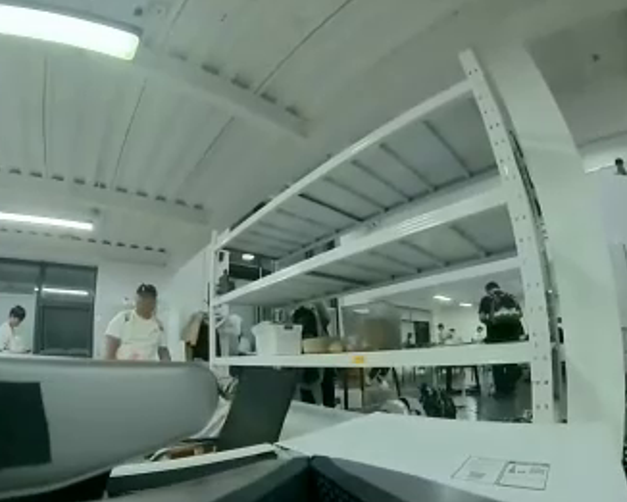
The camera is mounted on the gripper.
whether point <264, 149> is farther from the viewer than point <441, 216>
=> yes
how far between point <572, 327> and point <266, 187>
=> approx. 262 cm
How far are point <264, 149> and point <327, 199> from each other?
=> approx. 142 cm
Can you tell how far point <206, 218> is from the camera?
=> approx. 369 cm
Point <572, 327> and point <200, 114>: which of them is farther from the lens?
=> point <200, 114>
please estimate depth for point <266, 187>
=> approx. 286 cm
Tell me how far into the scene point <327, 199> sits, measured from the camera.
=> approx. 158 cm
